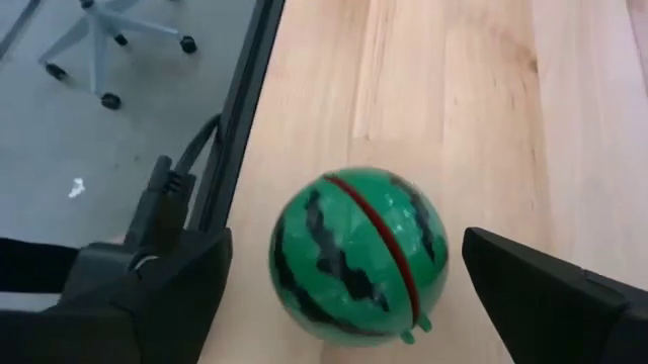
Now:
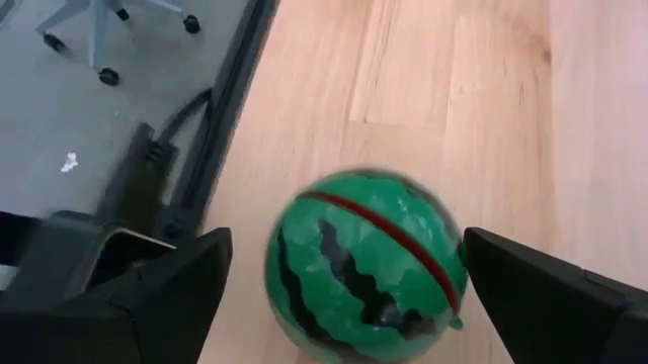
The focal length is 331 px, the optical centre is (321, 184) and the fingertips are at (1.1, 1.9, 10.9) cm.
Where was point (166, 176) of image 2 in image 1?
[187, 204]
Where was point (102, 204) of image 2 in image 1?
[130, 234]
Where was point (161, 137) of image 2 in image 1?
[178, 166]
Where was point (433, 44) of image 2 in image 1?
[426, 61]
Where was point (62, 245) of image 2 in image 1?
[97, 273]
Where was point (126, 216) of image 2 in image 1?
[151, 243]
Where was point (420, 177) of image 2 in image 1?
[423, 188]
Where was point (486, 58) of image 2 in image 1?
[476, 71]
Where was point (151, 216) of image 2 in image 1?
[174, 242]
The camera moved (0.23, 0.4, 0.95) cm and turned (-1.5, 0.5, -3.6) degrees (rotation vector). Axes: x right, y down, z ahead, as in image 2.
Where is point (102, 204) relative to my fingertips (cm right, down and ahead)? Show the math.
Match in image 1: (130, 234)
Lens distortion: small
With the camera's turn undone = (130, 234) rotated by (1.5, -0.5, 3.6) degrees = (124, 213)
Shift in x = 124 - 102 = 22 px
Pixels from centre = 124 - 321 = -197 px
Depth = (focal length * move right - pixels from centre * move ahead) / shift = (331 * 0.23 - (-197) * 0.95) / 22 = (76.13 - (-187.15)) / 22 = 263.28 / 22 = 12.0 cm
Right of the camera = (x - centre x) * depth / focal length = (102 - 321) * 12.0 / 331 = -7.9 cm
Down from the camera = (y - centre y) * depth / focal length = (204 - 184) * 12.0 / 331 = 0.7 cm
Offset = (right, down, depth) - fingertips = (-7.9, 0.7, 12.0) - (1.1, 1.9, 10.9) = (-9.0, -1.2, 1.1) cm
Between the fingers? no
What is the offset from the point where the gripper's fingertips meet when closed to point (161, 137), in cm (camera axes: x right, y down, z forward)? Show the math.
Match in image 1: (178, 166)
Lens distortion: small
With the camera's turn undone = (178, 166) rotated by (1.5, -0.5, 3.6) degrees = (176, 148)
Shift in x = 176 - 161 = 15 px
Pixels from centre = 176 - 321 = -145 px
Depth = (focal length * move right - pixels from centre * move ahead) / shift = (331 * 0.23 - (-145) * 0.95) / 15 = (76.13 - (-137.75)) / 15 = 213.88 / 15 = 14.3 cm
Right of the camera = (x - centre x) * depth / focal length = (161 - 321) * 14.3 / 331 = -6.9 cm
Down from the camera = (y - centre y) * depth / focal length = (137 - 184) * 14.3 / 331 = -2.0 cm
Offset = (right, down, depth) - fingertips = (-6.9, -2.0, 14.3) - (1.1, 1.9, 10.9) = (-8.0, -3.9, 3.4) cm
Between the fingers? no
